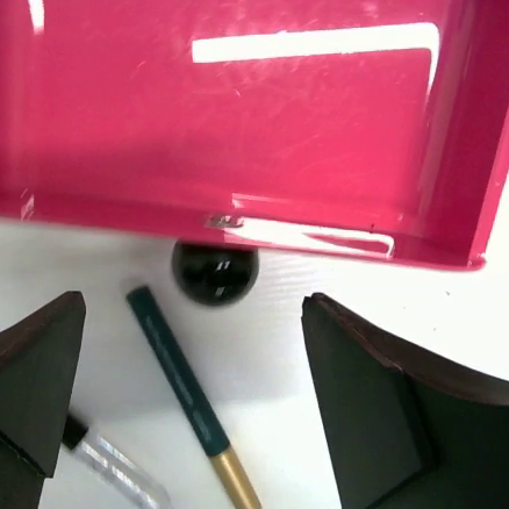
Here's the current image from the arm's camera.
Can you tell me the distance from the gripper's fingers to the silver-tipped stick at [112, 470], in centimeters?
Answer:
roughly 13.3 cm
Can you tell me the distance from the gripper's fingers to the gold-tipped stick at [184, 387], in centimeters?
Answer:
roughly 9.3 cm
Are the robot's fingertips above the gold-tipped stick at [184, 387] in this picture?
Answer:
yes
